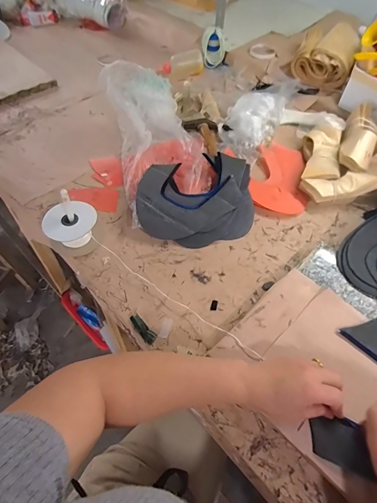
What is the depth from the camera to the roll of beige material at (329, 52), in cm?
88.0
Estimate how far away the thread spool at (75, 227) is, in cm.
57.6
